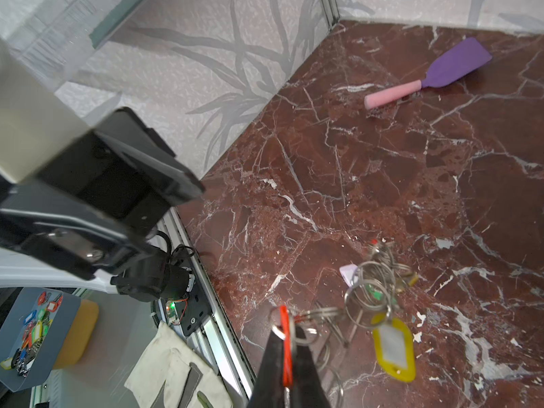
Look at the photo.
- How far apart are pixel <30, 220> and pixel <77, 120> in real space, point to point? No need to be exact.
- The estimated distance from pixel <77, 120> to pixel <30, 220> is 7 centimeters.
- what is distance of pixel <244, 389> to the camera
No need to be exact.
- Pixel <244, 389> sits 37 centimeters from the camera.
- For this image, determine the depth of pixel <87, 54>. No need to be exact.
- As far as I can tell, pixel <87, 54> is 43 centimeters from the camera.
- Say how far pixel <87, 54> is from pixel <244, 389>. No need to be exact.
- A string stretched from pixel <87, 54> to pixel <244, 389> would measure 61 centimeters.
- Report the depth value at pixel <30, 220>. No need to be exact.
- The camera is separated from pixel <30, 220> by 12 centimeters.
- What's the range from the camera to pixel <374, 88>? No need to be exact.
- The range from the camera to pixel <374, 88> is 49 centimeters.
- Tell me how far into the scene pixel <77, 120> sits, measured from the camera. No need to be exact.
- The distance from the camera to pixel <77, 120> is 16 centimeters.
